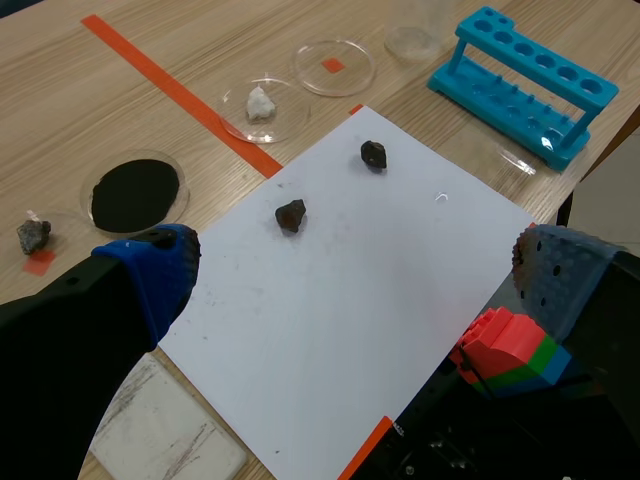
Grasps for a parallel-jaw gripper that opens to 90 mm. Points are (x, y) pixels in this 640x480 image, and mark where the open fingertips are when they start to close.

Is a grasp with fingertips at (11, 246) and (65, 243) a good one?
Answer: Yes

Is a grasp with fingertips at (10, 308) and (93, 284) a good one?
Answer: No

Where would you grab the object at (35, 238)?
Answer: [[13, 245], [66, 237]]

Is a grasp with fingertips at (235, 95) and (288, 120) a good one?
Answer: Yes

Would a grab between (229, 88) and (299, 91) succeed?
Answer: No

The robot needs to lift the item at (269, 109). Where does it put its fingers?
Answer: [[237, 106], [284, 107]]

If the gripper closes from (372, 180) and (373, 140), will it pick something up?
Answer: Yes

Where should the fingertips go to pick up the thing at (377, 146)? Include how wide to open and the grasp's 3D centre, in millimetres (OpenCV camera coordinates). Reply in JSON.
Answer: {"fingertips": [[343, 166], [399, 151]], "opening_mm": 58, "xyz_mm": [46, -83, 371]}

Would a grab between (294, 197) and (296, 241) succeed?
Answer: Yes

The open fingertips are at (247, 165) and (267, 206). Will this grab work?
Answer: No

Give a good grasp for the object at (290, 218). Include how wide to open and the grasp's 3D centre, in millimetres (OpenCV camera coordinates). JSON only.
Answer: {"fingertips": [[263, 220], [318, 218]], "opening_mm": 47, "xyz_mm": [-28, -24, 336]}

